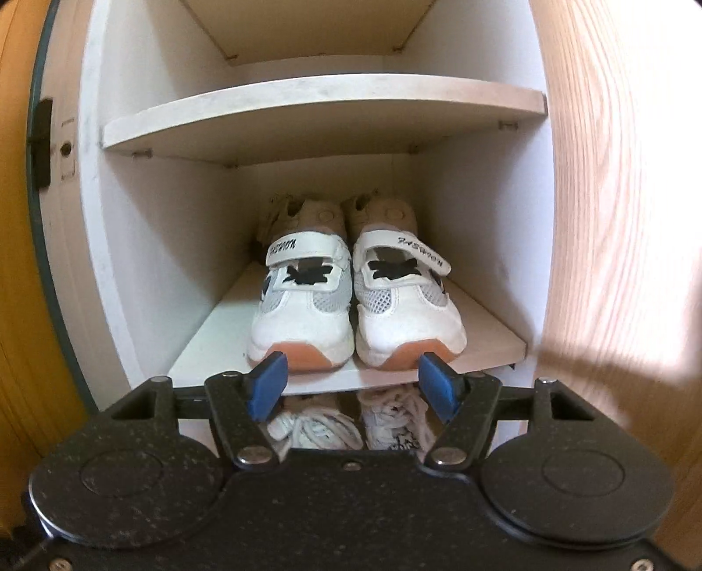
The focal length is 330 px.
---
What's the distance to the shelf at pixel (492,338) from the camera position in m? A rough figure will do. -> Approximately 0.24 metres
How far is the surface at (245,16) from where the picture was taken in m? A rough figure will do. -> Approximately 0.25 metres
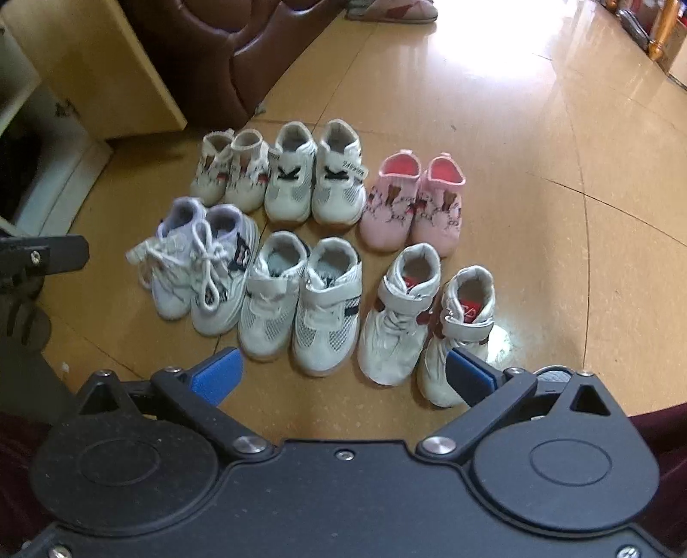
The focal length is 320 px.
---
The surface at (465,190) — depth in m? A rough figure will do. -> Approximately 0.43 metres
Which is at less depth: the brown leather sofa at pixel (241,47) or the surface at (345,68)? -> The brown leather sofa at pixel (241,47)
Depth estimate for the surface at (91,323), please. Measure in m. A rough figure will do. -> Approximately 0.41 metres
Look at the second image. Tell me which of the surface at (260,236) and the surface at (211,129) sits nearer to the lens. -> The surface at (260,236)
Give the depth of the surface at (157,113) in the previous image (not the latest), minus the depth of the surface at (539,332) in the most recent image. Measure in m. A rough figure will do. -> -0.21 metres
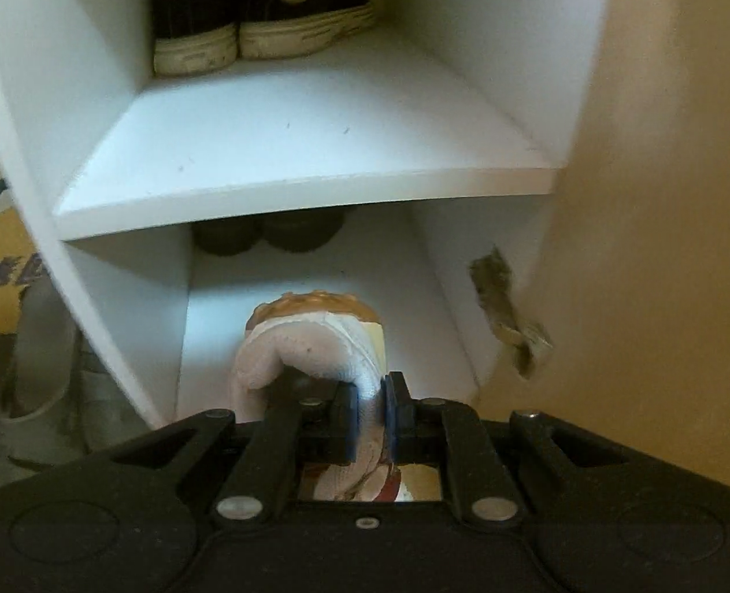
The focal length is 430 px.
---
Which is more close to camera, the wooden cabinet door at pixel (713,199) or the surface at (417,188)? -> The wooden cabinet door at pixel (713,199)
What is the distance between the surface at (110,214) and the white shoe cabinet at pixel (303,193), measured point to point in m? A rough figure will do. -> Approximately 0.10 metres
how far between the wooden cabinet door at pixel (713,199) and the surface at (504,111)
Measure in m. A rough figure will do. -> Approximately 0.17 metres
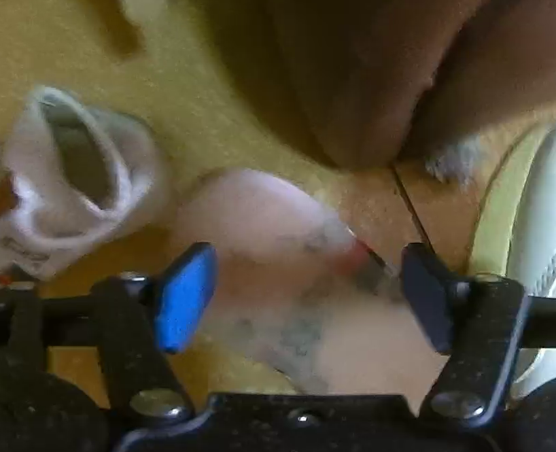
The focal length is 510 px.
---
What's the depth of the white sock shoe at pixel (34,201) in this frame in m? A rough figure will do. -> Approximately 0.17 metres
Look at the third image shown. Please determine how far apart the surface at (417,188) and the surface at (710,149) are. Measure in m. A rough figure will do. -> Approximately 0.14 metres
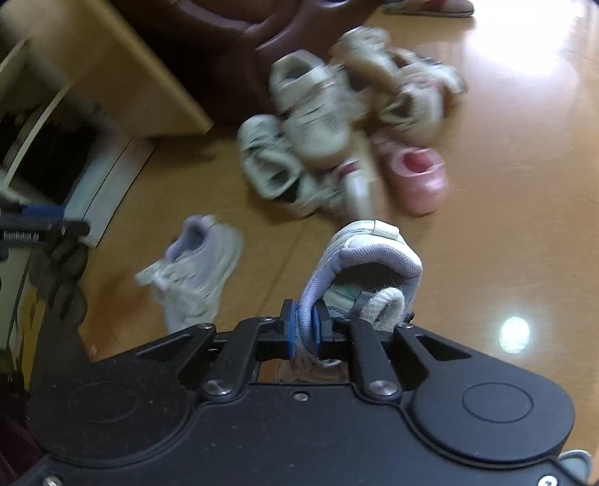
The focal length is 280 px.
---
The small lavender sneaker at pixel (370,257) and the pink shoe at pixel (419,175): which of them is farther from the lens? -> The pink shoe
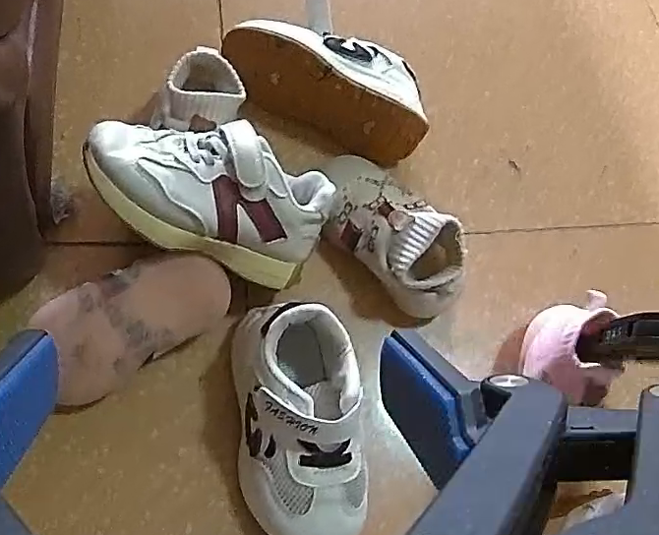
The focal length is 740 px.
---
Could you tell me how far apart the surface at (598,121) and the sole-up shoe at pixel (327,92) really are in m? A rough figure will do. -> Approximately 0.28 metres
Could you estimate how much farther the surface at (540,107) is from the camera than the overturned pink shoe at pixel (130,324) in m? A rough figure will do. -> Approximately 0.21 metres
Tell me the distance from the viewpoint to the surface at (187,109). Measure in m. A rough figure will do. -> Approximately 0.47 metres
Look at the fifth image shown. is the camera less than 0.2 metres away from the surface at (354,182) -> Nope
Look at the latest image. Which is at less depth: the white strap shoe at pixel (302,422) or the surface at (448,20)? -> The white strap shoe at pixel (302,422)
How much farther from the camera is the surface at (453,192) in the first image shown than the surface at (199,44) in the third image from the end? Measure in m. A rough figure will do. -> 0.09 metres
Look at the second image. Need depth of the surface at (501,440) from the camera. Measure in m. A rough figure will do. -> Approximately 0.06 metres
